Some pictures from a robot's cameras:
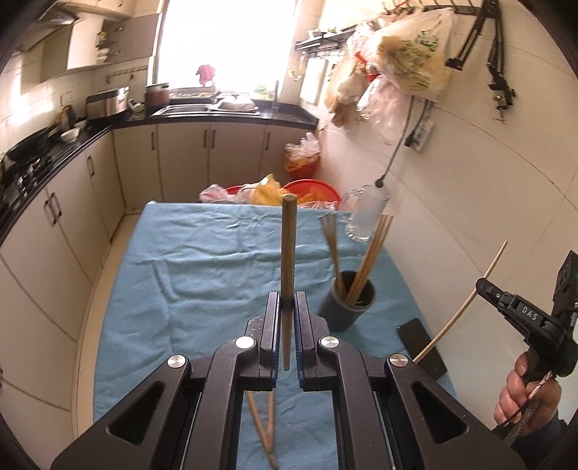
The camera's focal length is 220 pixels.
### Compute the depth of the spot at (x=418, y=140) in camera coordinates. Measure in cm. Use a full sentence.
The distance between the lens and the spot at (x=418, y=140) is 57.1 cm.

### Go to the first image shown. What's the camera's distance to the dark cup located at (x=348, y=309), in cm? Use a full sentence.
Seen from the camera, the dark cup located at (x=348, y=309) lies at a depth of 34.1 cm.

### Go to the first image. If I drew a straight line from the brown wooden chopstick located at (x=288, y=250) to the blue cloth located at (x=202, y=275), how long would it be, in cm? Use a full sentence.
Measured in 3D, the distance from the brown wooden chopstick located at (x=288, y=250) to the blue cloth located at (x=202, y=275) is 37.8 cm.

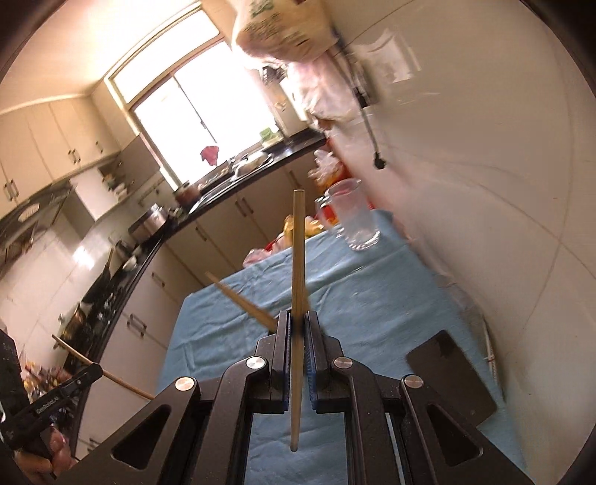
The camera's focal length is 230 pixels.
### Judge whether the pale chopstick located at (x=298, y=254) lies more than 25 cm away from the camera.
no

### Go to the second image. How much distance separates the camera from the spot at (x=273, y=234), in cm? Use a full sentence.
The scene depth at the spot at (x=273, y=234) is 166.5 cm.

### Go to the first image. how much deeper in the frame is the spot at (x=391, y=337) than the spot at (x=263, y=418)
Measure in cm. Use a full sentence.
The camera's distance to the spot at (x=391, y=337) is greater than its distance to the spot at (x=263, y=418) by 15.1 cm.

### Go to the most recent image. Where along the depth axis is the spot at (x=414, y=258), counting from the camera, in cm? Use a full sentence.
The picture puts the spot at (x=414, y=258) at a depth of 42.4 cm.

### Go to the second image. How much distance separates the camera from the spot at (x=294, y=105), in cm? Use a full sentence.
From where the picture was taken, the spot at (x=294, y=105) is about 144.1 cm away.

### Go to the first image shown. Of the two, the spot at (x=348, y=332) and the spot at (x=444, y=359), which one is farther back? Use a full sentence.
Of the spot at (x=348, y=332) and the spot at (x=444, y=359), the one farther from the camera is the spot at (x=444, y=359).

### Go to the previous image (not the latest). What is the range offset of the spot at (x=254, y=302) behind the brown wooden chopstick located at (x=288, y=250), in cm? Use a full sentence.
How much farther the spot at (x=254, y=302) is than the brown wooden chopstick located at (x=288, y=250) from the camera: 31.0 cm.

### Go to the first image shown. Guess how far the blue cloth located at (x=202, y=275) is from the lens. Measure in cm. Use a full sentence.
The estimated depth of the blue cloth located at (x=202, y=275) from the camera is 43.1 cm.

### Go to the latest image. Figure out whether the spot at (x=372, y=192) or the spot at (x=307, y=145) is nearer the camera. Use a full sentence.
Of the spot at (x=307, y=145) and the spot at (x=372, y=192), the lower depth value goes to the spot at (x=372, y=192).

